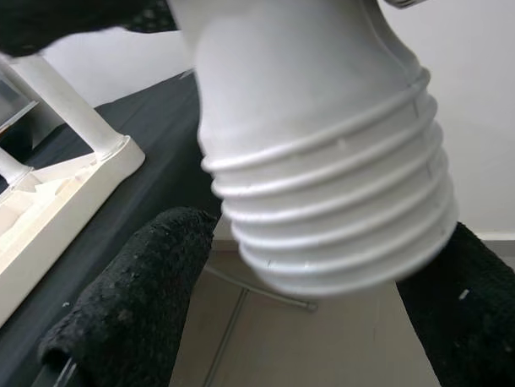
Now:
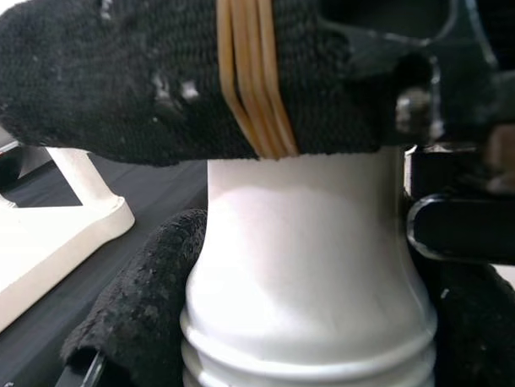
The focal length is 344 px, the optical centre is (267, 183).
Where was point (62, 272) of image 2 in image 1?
[88, 213]
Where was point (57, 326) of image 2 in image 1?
[95, 256]
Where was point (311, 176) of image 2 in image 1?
out of view
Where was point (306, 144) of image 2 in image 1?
out of view
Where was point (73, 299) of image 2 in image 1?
[103, 232]
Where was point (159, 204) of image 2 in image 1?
[166, 138]
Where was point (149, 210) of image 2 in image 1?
[157, 145]
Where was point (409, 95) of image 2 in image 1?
out of view
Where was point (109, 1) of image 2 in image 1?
out of view
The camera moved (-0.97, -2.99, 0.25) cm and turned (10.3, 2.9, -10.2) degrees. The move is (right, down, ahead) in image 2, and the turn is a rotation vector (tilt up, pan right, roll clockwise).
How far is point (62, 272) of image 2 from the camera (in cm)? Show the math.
Same point in image 1: (88, 213)
Lens distortion: small
Without the rotation = (88, 213) rotated by (-10.3, -2.9, 10.2) degrees = (52, 242)
Disparity in y = 242 − 272 = -30 px
Pixels from centre = 242 − 183 = 59 px
Depth = (focal length × move down − pixels from centre × move ahead) ÷ disparity = (344 × (-2.99) − 59 × 0.25) ÷ (-30) = (-1028.56 − 14.75) ÷ (-30) = -1043.31 ÷ (-30) = 34.8 cm
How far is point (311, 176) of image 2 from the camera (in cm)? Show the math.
Same point in image 1: out of view, so can't triangulate
Estimated depth ≈ 5.5 cm
